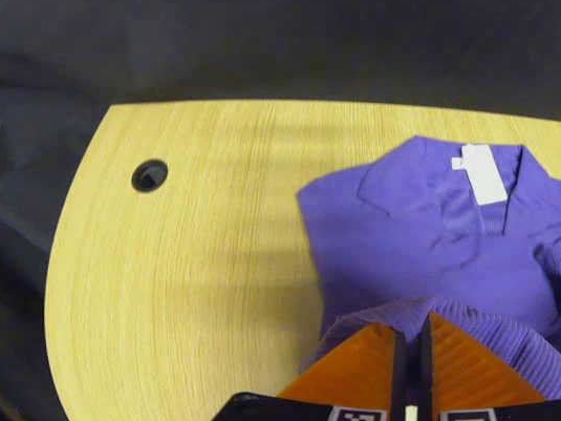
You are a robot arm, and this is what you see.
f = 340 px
Between the point at (315, 205) and the point at (195, 342), which is nearer the lens? Going with the point at (195, 342).
Find the distance between the table at (191, 296) and the camera. Round it. That's 37 centimeters.
Is the point at (159, 45) or is the point at (393, 324) the farther one from the camera? The point at (159, 45) is the more distant one.
Depth of the point at (439, 217) from the viewer? Round it. I'd say 36 centimeters.
Quick one: depth of the point at (506, 204)? Round it. The camera is 35 centimeters from the point at (506, 204).
